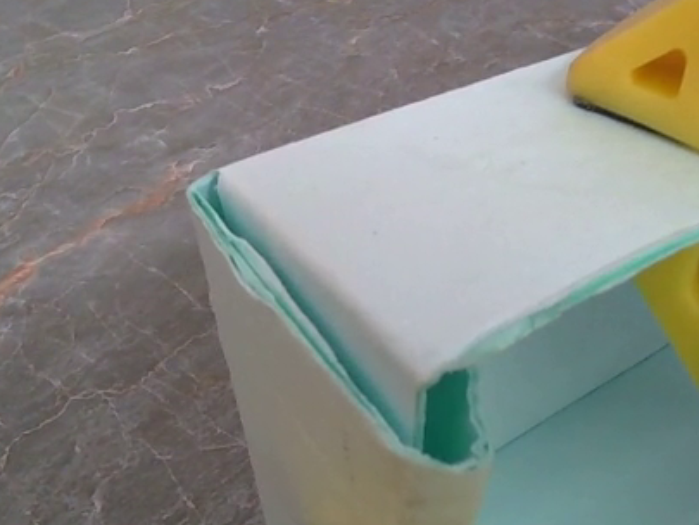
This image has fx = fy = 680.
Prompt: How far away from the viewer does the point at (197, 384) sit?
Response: 0.171 meters

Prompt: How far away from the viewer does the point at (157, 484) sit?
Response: 0.152 meters

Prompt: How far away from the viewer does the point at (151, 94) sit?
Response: 0.255 meters

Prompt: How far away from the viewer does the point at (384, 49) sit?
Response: 0.288 meters

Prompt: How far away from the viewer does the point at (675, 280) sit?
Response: 0.075 meters

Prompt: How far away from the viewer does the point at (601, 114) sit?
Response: 0.076 meters

